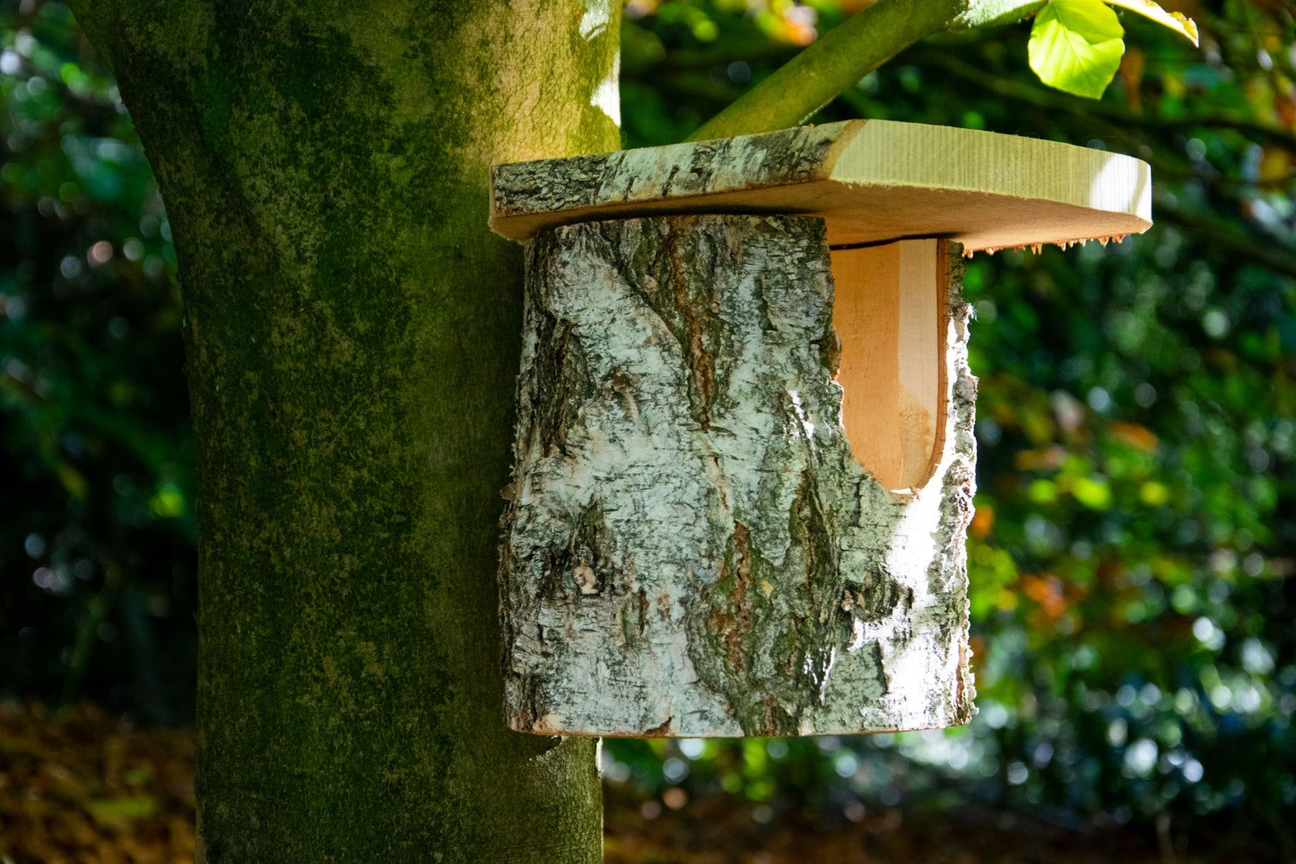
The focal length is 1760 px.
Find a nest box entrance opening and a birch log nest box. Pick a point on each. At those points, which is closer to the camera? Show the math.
Nest box entrance opening: at (891, 357), depth ~ 64.9 cm
Birch log nest box: at (761, 422), depth ~ 57.2 cm
Compare the depths: 57.2 < 64.9
Closer to the camera: birch log nest box
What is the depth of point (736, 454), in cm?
57.0
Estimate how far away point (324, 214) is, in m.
0.603
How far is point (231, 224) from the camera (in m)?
0.612
